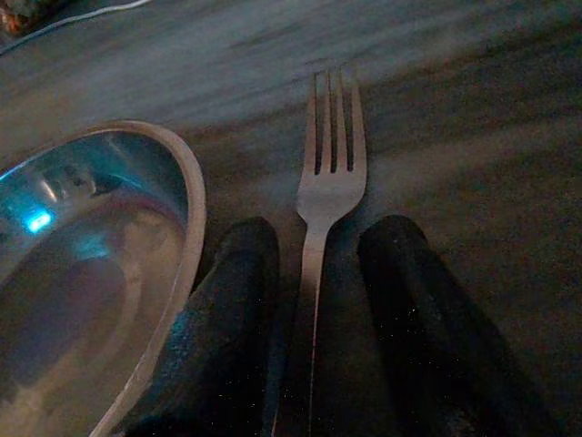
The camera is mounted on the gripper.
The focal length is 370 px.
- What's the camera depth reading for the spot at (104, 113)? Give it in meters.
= 0.245
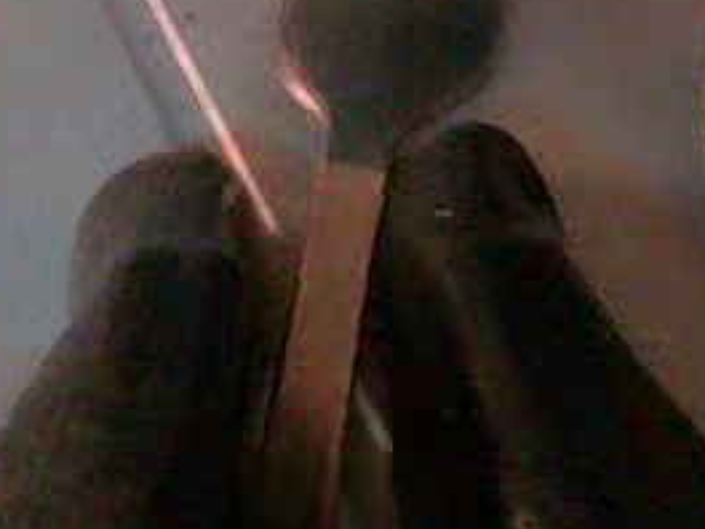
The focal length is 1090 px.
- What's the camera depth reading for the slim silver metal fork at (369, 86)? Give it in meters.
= 0.110
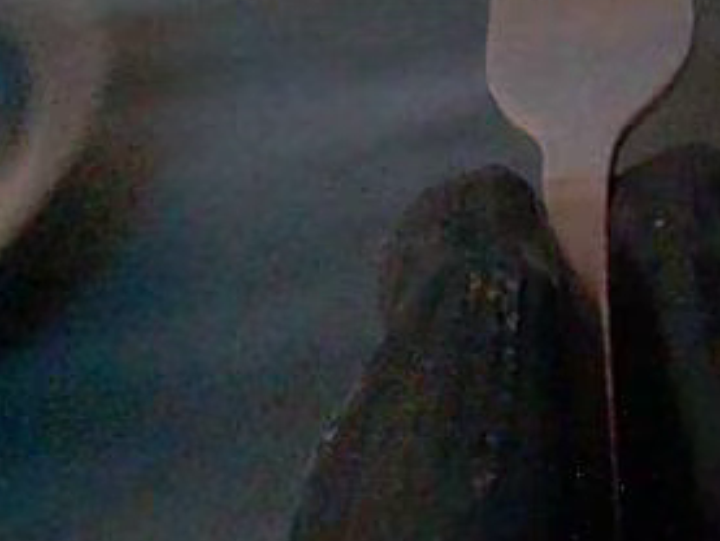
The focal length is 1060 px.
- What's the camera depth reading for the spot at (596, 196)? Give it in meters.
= 0.097
